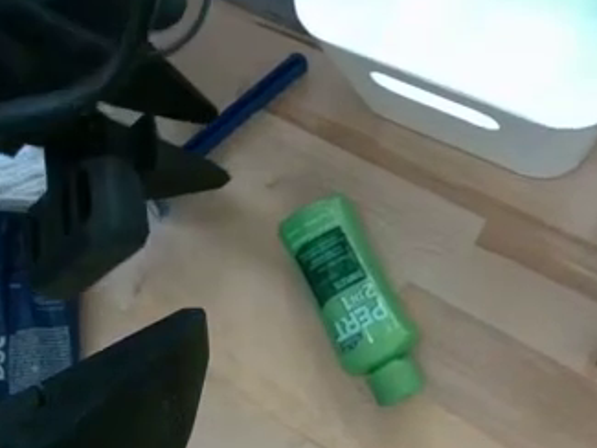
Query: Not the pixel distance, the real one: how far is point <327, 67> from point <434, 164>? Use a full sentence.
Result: The actual distance between point <327, 67> and point <434, 164> is close to 3.3 in.
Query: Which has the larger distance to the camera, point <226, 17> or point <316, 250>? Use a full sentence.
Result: Depth comparison of point <226, 17> and point <316, 250>: the farther is point <226, 17>.
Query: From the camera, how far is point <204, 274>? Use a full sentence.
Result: The estimated depth of point <204, 274> from the camera is 12.6 in.
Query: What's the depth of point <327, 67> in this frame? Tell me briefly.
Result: By my estimate, point <327, 67> is 13.0 in from the camera.
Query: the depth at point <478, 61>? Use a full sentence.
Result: Relative to the camera, point <478, 61> sits at a depth of 11.8 in.
